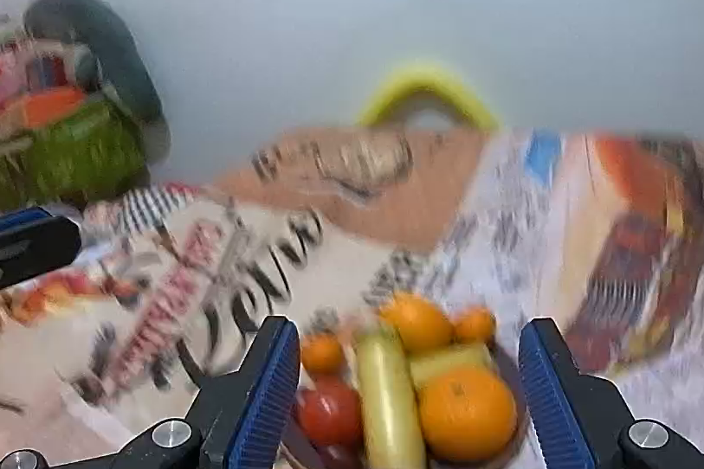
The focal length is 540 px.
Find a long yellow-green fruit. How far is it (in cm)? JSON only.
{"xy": [390, 410], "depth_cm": 33.0}
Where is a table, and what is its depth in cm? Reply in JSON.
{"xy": [595, 236], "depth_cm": 53.5}
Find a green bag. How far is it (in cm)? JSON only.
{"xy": [60, 149], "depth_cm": 136.0}
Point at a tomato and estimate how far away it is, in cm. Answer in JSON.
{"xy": [329, 410], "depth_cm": 34.1}
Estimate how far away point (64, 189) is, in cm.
138.1
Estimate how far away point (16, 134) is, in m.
1.29
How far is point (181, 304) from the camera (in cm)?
51.8
